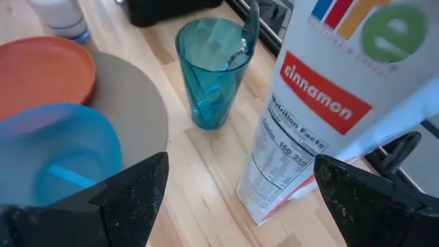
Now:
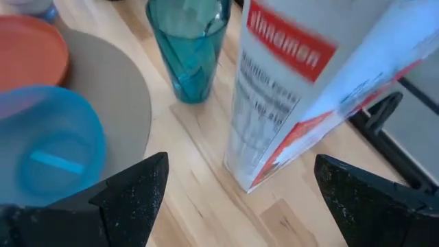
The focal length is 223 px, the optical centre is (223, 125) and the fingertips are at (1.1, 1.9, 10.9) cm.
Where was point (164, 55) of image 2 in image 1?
[187, 82]
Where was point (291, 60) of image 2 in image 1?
[323, 111]
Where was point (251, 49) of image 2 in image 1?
[282, 95]
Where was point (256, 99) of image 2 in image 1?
[281, 140]
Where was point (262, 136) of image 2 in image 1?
[283, 174]
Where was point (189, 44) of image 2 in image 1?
[212, 73]
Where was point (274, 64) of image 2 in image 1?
[305, 112]
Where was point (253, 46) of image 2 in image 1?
[284, 93]
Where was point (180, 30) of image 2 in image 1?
[204, 60]
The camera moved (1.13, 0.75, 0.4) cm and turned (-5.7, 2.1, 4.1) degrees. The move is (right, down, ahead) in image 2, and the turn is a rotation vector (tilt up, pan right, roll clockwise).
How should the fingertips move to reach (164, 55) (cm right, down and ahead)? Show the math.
In image 1: (187, 82)
Lens distortion: small
Without the rotation = (187, 82) rotated by (5.7, -2.1, -4.1) degrees = (174, 61)
Disparity in x = 174 - 164 = 10 px
Pixels from centre = 174 - 223 = -49 px
Depth = (focal length × move right - pixels from centre × move ahead) / disparity = (223 × 1.13 - (-49) × 0.4) / 10 = (251.99 - (-19.6)) / 10 = 271.59 / 10 = 27.2 cm
Right of the camera = (x - centre x) × depth / focal length = (164 - 223) × 27.2 / 223 = -7.2 cm
Down from the camera = (y - centre y) × depth / focal length = (55 - 125) × 27.2 / 223 = -8.5 cm
From the fingertips = (right, down, depth) - fingertips = (-7.2, -8.5, 27.2) - (1.1, 1.9, 10.9) = (-8.3, -10.4, 16.3) cm
Between the fingers? no
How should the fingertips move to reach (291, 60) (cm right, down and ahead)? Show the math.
In image 1: (323, 111)
Lens distortion: small
Without the rotation = (323, 111) rotated by (5.7, -2.1, -4.1) degrees = (313, 82)
Disparity in x = 313 - 291 = 22 px
Pixels from centre = 313 - 223 = 90 px
Depth = (focal length × move right - pixels from centre × move ahead) / disparity = (223 × 1.13 - 90 × 0.4) / 22 = (251.99 - 36) / 22 = 215.99 / 22 = 9.8 cm
Right of the camera = (x - centre x) × depth / focal length = (291 - 223) × 9.8 / 223 = 3.0 cm
Down from the camera = (y - centre y) × depth / focal length = (60 - 125) × 9.8 / 223 = -2.9 cm
From the fingertips = (right, down, depth) - fingertips = (3.0, -2.9, 9.8) - (1.1, 1.9, 10.9) = (1.9, -4.8, -1.1) cm
Between the fingers? no
